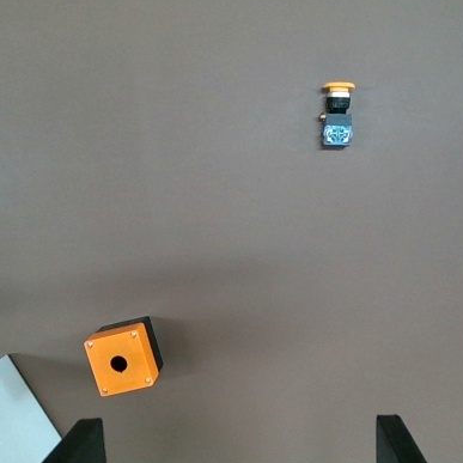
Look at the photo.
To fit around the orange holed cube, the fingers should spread 8.5 cm.
